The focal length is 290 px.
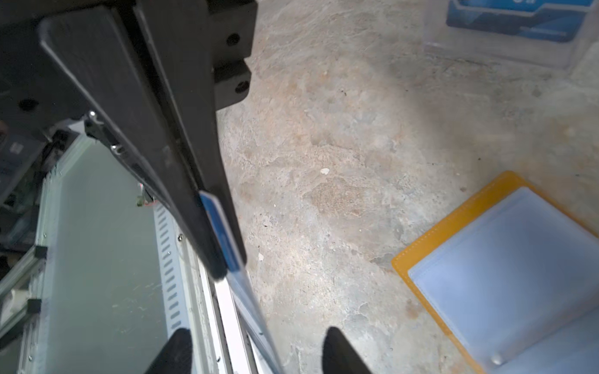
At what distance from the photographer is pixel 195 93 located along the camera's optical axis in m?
0.08

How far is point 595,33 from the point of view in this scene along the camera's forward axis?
0.783ft

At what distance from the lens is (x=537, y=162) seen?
0.23 meters

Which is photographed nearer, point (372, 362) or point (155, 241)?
point (372, 362)

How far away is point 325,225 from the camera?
0.29 m

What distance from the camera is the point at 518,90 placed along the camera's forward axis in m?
0.25

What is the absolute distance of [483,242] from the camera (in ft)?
0.74

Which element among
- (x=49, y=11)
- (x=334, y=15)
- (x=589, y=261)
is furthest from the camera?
(x=334, y=15)

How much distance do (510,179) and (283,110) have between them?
0.23m

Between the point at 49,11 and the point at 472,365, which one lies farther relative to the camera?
the point at 472,365

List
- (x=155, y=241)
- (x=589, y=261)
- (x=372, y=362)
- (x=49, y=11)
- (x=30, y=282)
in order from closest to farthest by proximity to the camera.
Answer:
(x=49, y=11) → (x=589, y=261) → (x=372, y=362) → (x=155, y=241) → (x=30, y=282)

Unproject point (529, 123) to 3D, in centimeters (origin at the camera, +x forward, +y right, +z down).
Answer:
(24.3, 16.3, -4.4)

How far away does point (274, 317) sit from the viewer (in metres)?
0.29

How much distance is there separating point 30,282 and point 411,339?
2.602ft

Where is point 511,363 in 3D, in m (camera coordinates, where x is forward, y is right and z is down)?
(0.204, 0.125, 0.100)

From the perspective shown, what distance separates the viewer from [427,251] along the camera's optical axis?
24.3 centimetres

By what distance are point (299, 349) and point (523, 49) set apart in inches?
11.44

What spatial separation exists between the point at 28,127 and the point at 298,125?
27.4 cm

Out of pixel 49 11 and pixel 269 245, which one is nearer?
pixel 49 11

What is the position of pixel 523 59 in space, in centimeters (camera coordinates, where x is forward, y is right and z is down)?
(25.0, 16.4, -9.0)

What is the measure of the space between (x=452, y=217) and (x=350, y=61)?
7.43 inches

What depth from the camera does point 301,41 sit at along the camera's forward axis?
1.258 feet

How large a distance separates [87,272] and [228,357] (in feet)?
1.16
